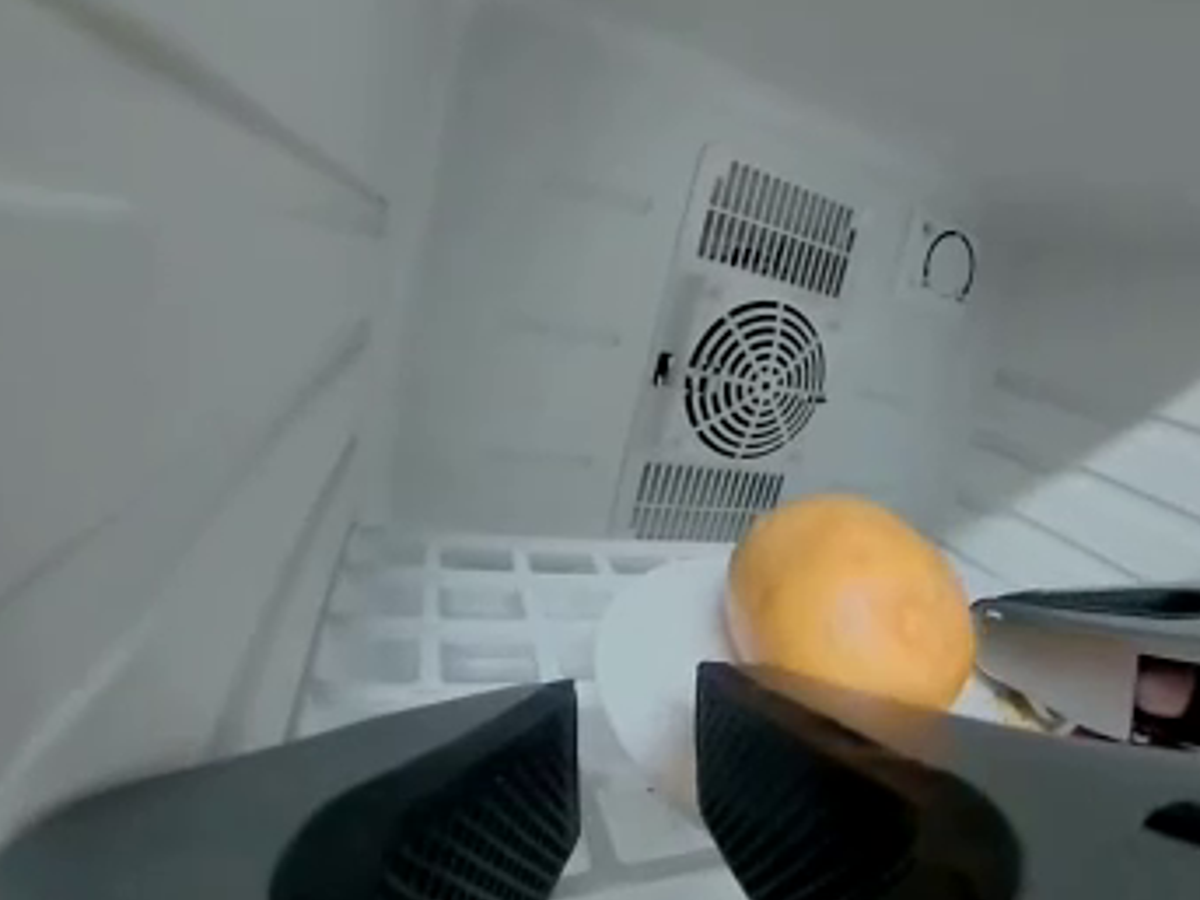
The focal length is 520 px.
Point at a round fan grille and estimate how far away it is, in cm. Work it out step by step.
Location: (760, 362)
Edges: (753, 302), (753, 457)
Span in the image = 457 - 302 = 155 px
Real span ~ 7.8 cm
Distance from the camera = focal length * real span / span in the image = 520 * 7.8 / 155 = 26.2 cm
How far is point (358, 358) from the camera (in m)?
0.16
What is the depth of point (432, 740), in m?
0.07
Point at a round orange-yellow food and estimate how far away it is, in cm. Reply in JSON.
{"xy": [792, 618], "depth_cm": 12.4}
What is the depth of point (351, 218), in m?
0.12
